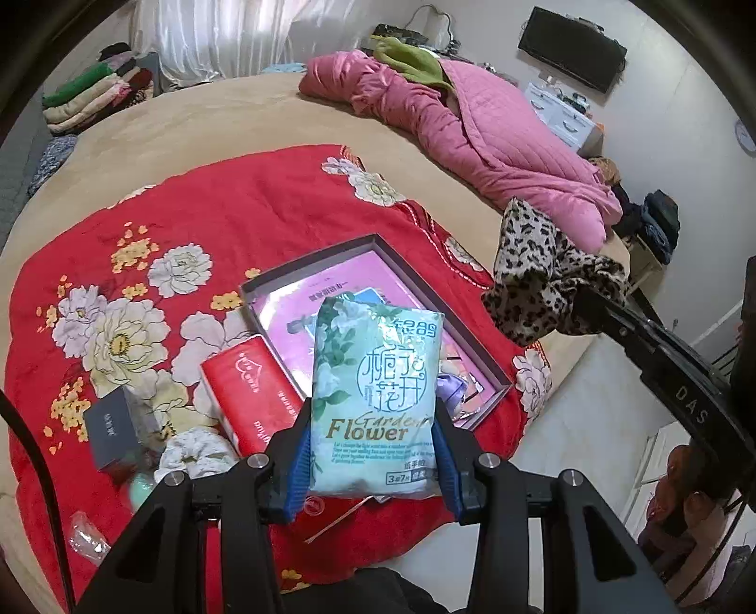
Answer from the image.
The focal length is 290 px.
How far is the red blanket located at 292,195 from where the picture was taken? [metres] Around 0.469 metres.
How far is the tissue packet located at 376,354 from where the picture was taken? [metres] Around 0.102 metres.
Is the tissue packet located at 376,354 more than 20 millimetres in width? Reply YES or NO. YES
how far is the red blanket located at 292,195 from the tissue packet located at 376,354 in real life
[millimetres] 470 millimetres or so.
